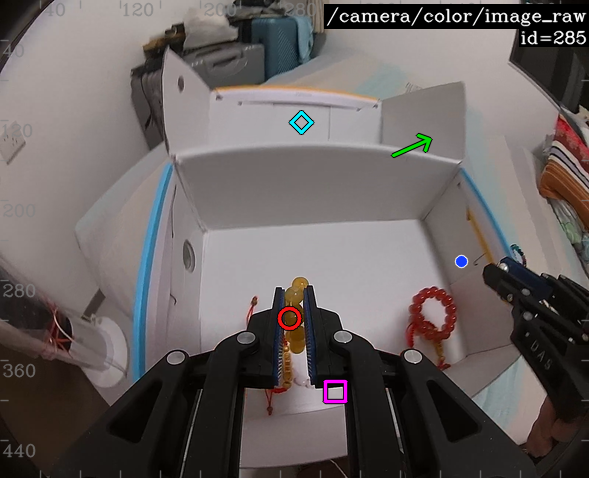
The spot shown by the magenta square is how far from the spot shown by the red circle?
14.4 cm
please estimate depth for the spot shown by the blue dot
24.0 cm
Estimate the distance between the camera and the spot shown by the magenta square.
19.2 cm
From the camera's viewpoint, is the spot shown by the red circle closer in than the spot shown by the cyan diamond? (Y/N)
Y
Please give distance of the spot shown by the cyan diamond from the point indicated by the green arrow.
23.1 cm
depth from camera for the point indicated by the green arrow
27.6 cm
